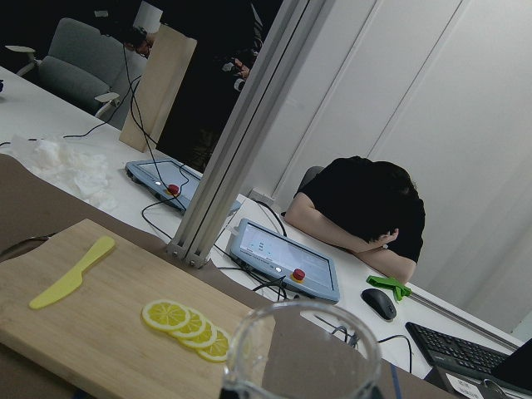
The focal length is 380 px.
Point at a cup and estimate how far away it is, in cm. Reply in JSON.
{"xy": [296, 349], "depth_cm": 13.6}
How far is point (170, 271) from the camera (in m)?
0.578
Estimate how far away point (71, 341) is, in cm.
39.8
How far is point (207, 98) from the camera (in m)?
1.495
